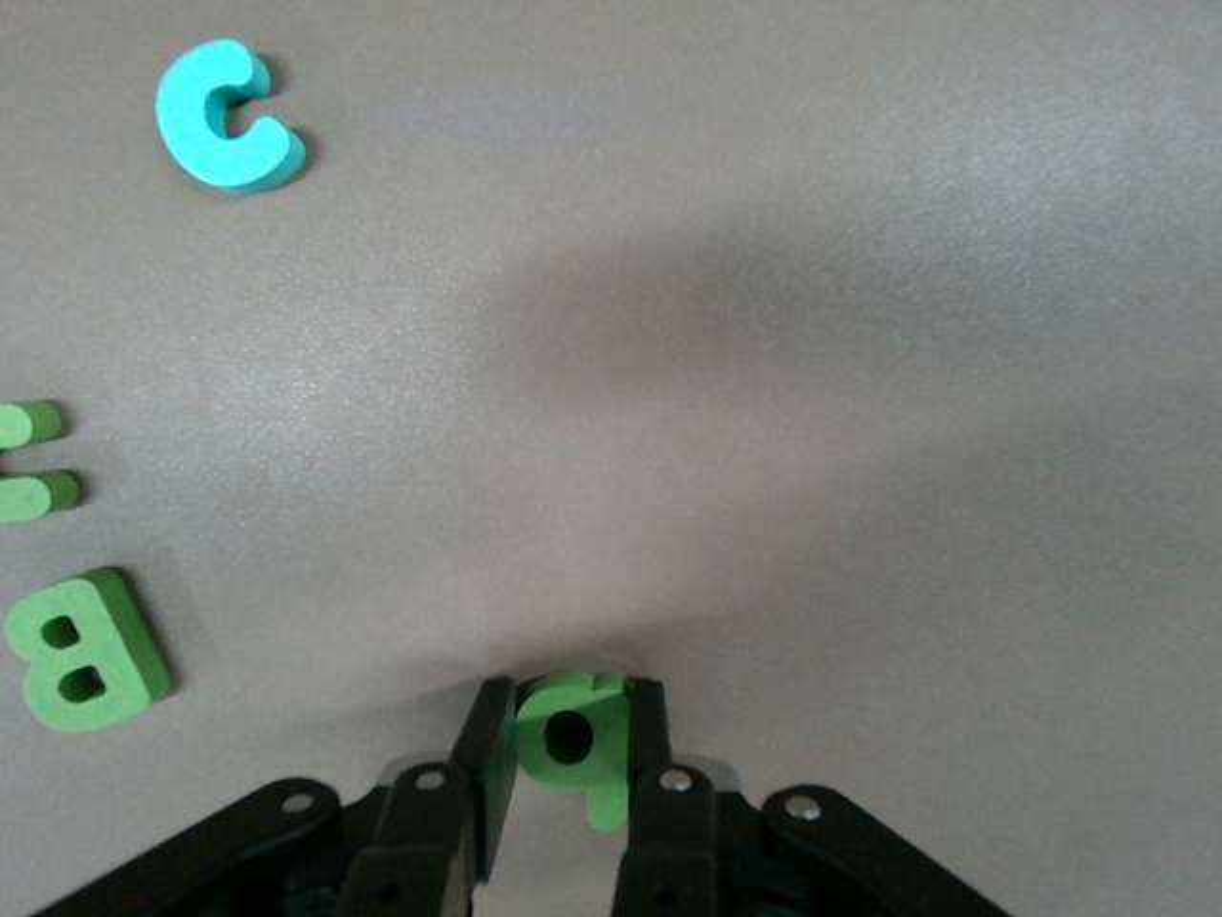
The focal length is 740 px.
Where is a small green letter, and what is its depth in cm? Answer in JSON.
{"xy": [83, 639], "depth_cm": 15.0}
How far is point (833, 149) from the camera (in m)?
0.14
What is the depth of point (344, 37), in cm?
13.9
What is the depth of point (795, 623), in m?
0.16
